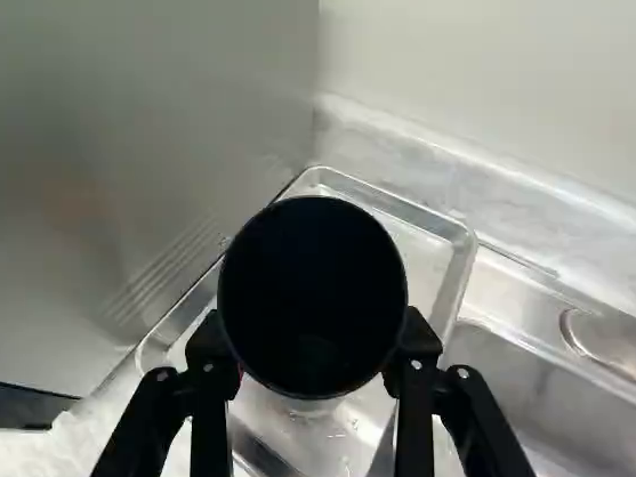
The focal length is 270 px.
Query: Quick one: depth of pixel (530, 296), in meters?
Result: 0.321 meters.
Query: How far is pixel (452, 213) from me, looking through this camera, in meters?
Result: 0.367 meters.
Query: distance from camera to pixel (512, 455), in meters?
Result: 0.087 meters.
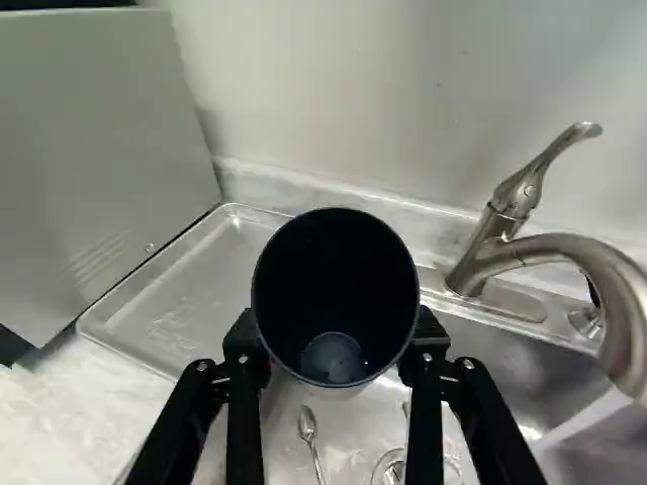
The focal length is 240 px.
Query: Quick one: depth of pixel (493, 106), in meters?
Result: 0.320 meters.
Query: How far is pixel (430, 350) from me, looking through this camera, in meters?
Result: 0.123 meters.
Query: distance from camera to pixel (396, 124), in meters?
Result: 0.371 meters.
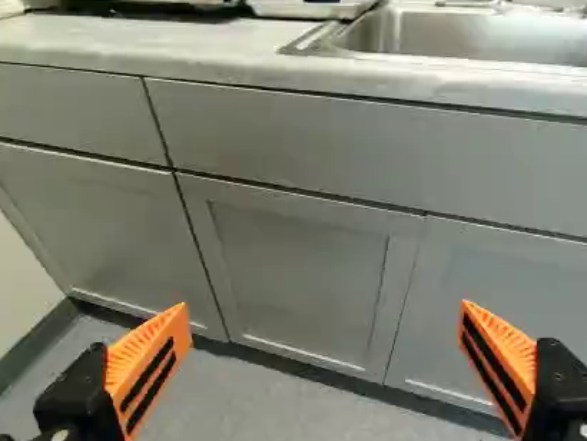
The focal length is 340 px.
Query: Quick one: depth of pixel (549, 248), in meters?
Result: 0.448 meters.
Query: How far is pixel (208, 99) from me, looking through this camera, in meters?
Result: 0.476 meters.
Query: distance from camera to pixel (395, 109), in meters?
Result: 0.393 meters.
